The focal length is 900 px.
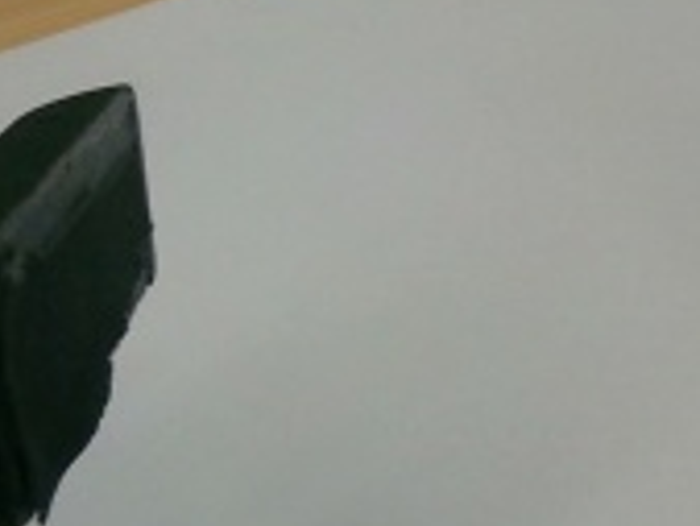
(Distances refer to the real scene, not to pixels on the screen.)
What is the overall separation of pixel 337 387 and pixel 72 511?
0.277ft

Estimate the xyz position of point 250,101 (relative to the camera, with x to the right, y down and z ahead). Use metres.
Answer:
(-0.041, -0.067, 0.372)

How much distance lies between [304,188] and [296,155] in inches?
0.73

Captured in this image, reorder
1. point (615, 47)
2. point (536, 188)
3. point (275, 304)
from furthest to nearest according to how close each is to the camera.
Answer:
point (615, 47)
point (536, 188)
point (275, 304)

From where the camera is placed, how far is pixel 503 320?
31.5cm

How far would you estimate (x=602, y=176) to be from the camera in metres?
0.367

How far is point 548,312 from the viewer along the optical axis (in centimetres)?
32.0

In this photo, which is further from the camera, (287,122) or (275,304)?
(287,122)

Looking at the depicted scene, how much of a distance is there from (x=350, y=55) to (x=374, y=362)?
15.9cm

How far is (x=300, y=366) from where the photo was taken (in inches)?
11.64

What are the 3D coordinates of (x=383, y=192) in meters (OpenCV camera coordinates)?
(0.013, -0.028, 0.348)

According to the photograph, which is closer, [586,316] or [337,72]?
[586,316]

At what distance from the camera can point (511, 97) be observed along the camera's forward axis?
0.392 meters

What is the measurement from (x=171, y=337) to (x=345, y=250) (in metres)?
0.070

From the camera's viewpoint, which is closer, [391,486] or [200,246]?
[391,486]

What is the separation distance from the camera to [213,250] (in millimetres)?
322

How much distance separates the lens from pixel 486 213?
13.63 inches

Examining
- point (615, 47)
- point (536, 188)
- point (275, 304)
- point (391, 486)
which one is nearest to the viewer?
point (391, 486)

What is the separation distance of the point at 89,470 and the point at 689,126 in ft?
0.938

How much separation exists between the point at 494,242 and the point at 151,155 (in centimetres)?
13.5

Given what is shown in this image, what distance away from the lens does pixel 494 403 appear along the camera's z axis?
0.965 ft

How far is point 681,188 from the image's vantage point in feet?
1.204

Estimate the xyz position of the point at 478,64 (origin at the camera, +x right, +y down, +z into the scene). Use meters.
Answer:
(0.059, -0.092, 0.404)
